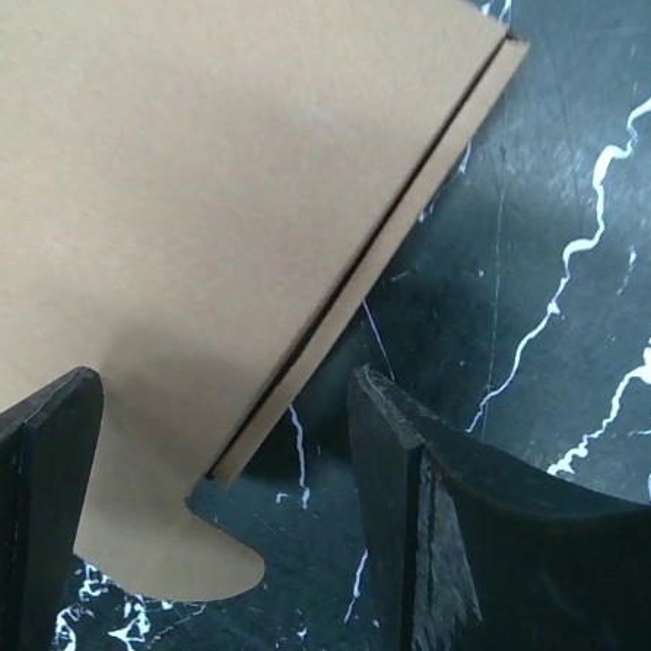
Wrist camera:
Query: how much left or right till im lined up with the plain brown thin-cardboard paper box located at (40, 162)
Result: Left: 0.048m.
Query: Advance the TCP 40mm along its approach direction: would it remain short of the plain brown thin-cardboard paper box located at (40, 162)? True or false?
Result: True.
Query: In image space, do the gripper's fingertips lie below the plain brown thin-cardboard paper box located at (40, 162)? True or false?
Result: True.
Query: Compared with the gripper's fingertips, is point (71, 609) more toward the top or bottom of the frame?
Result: Bottom.
